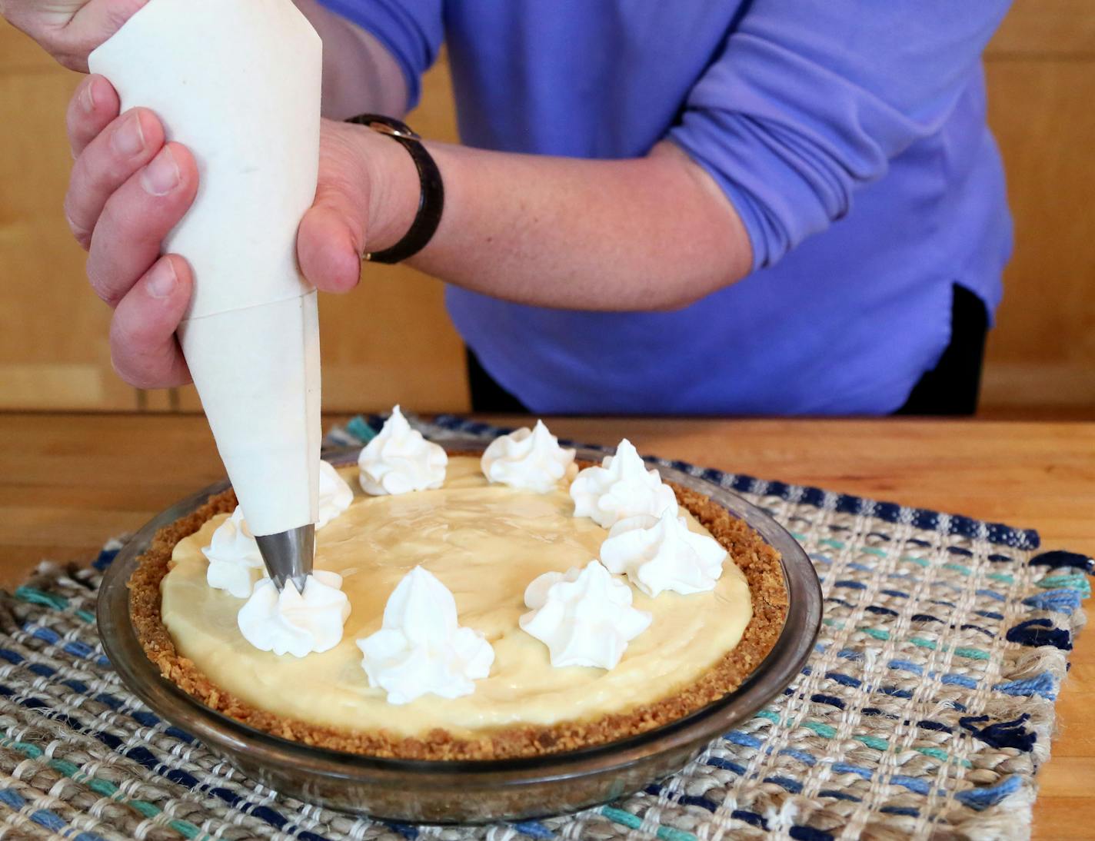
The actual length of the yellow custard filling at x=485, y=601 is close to 21.1 centimeters.
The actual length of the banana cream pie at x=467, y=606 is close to 23.2 centimeters.
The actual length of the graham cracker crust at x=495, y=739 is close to 21.2 centimeters.
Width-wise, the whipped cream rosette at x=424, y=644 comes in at 4.1 centimeters.
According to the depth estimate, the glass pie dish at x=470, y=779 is 47.9 centimeters from the camera.
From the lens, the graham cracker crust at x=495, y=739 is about 49.6 centimeters away.
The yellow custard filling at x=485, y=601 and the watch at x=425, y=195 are 19.7 centimeters apart.
